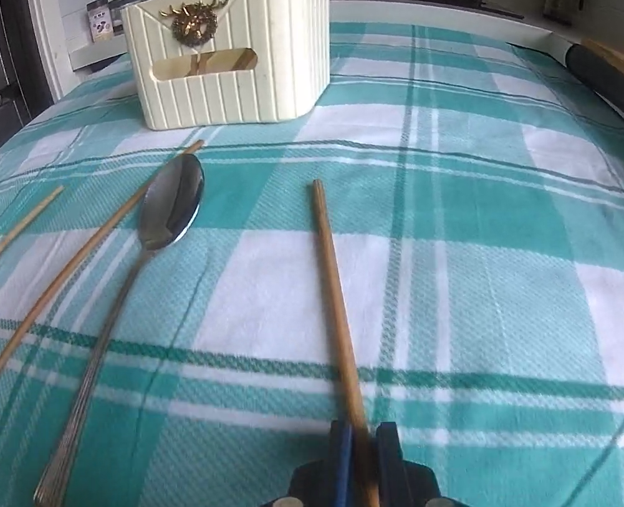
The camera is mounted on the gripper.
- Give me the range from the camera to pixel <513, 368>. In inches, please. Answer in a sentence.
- In camera coordinates, pixel <513, 368> has a depth of 5.2 inches.
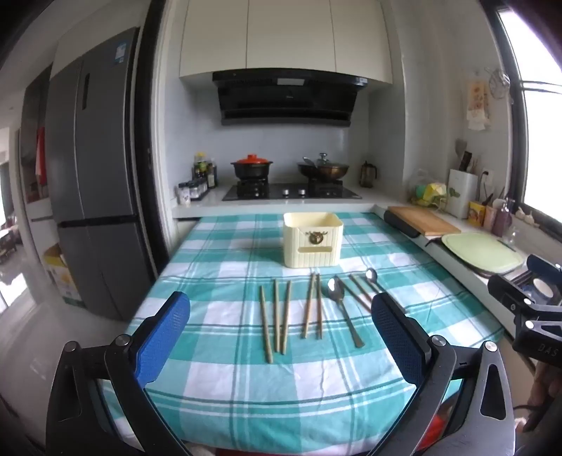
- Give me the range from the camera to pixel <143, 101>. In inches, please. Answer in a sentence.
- In camera coordinates, pixel <143, 101> has a depth of 27.9 inches.
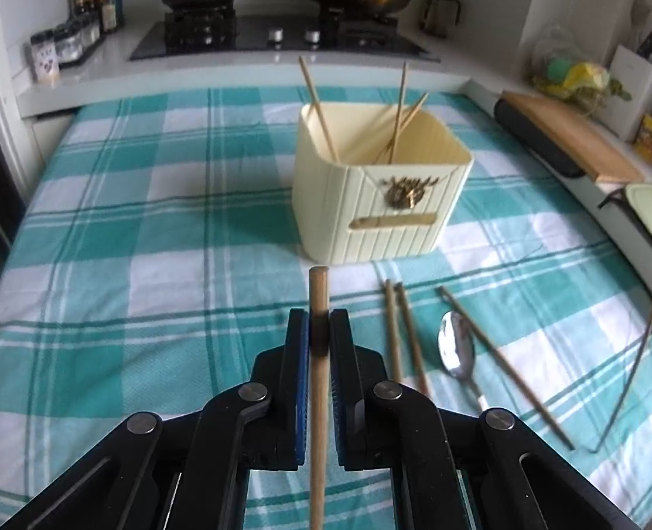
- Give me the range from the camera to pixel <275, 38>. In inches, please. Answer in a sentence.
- In camera coordinates, pixel <275, 38> has a depth of 27.4 inches.
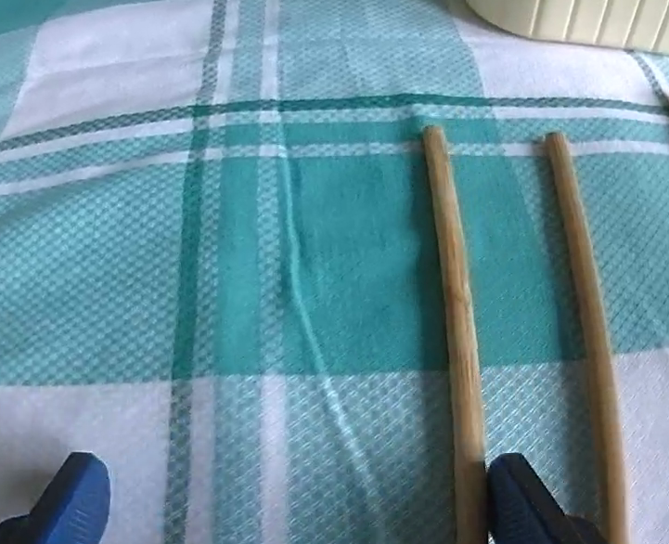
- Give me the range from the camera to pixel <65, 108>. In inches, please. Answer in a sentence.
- In camera coordinates, pixel <65, 108> has a depth of 7.5 inches.
